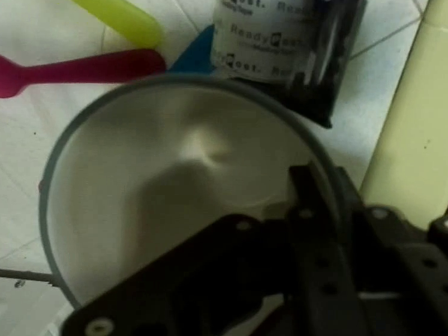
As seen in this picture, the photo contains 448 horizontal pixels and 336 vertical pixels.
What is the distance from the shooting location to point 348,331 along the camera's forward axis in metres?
0.08

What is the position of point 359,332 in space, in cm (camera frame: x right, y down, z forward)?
(2.3, 2.8, 7.5)

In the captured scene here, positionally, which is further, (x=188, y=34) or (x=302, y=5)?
(x=188, y=34)

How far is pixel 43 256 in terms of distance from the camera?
40.9cm

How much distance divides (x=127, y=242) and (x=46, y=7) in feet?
0.55

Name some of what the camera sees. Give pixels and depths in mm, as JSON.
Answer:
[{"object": "tape dispenser", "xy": [269, 26], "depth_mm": 198}, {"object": "pink spoon", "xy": [69, 71], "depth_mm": 285}]

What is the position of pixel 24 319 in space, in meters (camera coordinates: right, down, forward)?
(-0.159, 0.121, 0.362)

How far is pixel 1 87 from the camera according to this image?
0.30 m

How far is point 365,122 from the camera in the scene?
0.26m

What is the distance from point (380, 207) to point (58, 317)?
1.035 feet

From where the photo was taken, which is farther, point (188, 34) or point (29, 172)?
point (29, 172)

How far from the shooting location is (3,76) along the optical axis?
0.30m

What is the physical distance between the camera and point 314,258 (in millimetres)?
101

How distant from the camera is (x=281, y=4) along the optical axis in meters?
0.19

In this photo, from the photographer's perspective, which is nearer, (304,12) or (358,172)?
(304,12)

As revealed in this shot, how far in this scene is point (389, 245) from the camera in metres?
0.11

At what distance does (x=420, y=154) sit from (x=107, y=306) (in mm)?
217

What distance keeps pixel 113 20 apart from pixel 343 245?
0.653 ft
